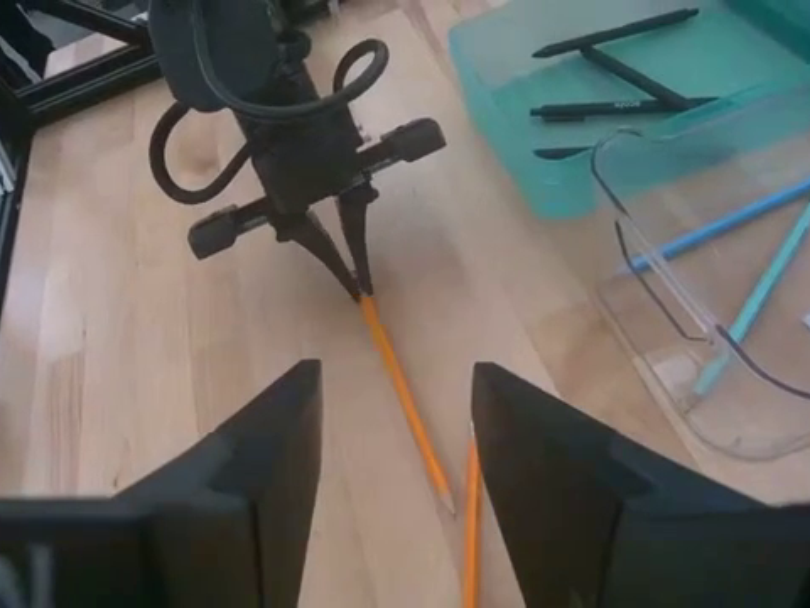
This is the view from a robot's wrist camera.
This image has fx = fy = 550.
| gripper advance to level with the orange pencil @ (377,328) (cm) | 25.8 |
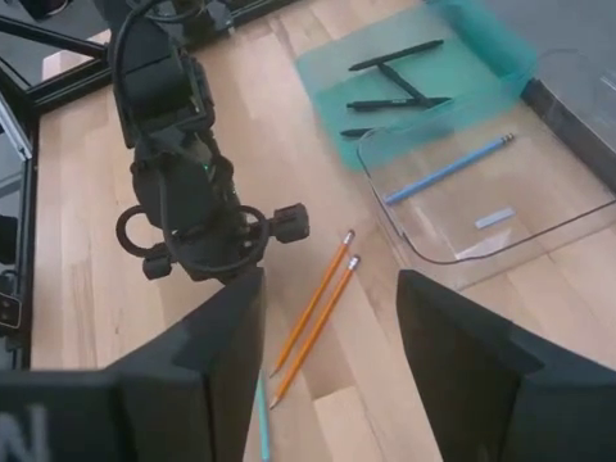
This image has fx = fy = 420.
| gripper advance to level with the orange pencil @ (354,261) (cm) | 33.7 |
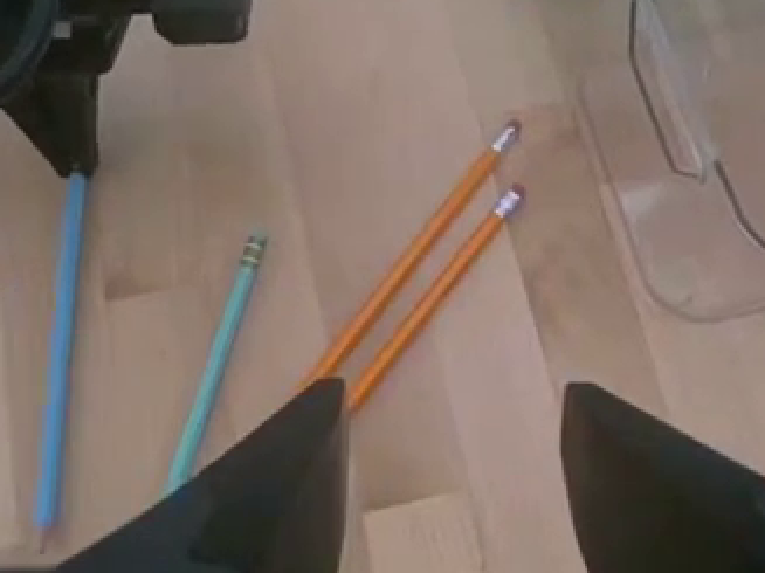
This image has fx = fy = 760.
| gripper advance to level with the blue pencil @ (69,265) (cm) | 23.0 |
